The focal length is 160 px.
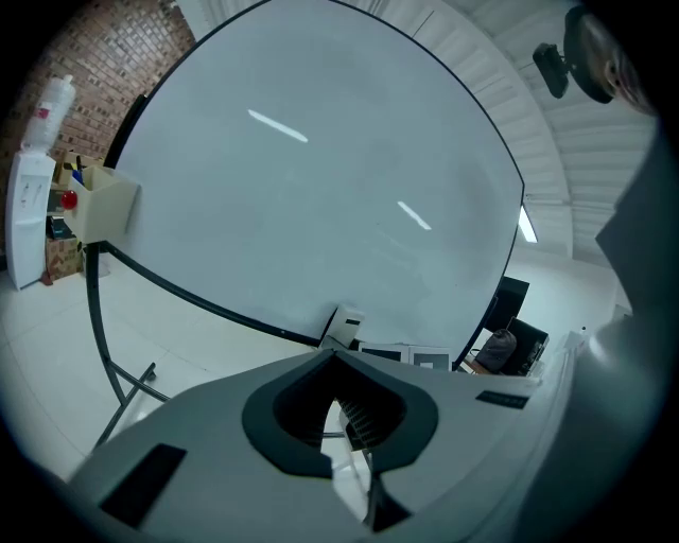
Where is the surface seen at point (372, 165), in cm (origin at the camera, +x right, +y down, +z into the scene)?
(6.9, -18.6, 26.8)

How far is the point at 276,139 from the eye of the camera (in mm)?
221

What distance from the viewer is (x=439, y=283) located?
1.236 ft

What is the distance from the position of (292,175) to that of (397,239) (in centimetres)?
23.1

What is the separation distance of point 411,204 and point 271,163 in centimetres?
27.7

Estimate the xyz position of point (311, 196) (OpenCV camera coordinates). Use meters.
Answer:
(-0.041, -0.116, 0.258)

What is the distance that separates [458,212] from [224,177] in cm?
52.3

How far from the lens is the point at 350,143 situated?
0.249 metres

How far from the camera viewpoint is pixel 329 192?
0.860ft

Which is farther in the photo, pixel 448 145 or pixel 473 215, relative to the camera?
pixel 473 215

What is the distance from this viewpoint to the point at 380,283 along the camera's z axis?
0.327m

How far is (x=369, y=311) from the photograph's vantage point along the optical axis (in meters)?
0.338

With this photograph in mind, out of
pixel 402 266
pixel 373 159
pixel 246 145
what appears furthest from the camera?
pixel 402 266

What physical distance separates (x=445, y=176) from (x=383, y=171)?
0.176 m

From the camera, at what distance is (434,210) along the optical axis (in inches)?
12.70

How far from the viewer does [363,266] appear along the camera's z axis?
30.9cm

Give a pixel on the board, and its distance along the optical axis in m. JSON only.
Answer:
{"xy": [317, 179], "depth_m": 0.253}

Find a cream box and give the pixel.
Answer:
(105, 203)

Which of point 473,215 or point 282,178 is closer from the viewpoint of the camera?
point 282,178
